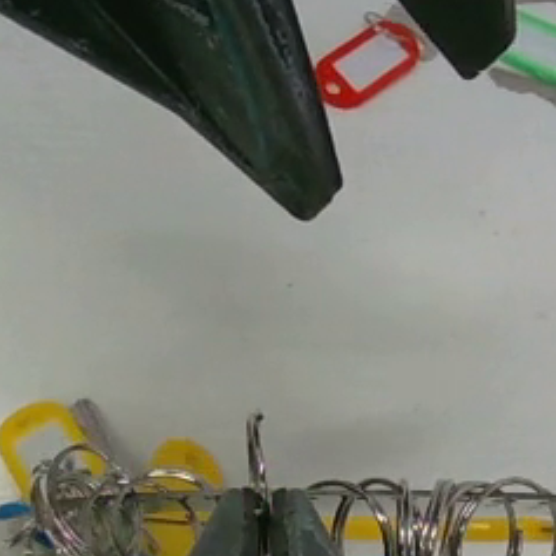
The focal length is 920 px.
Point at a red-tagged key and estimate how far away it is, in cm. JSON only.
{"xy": [381, 52], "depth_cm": 34.2}
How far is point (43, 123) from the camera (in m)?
0.300
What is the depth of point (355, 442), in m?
0.288
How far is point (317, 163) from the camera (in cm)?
14.2
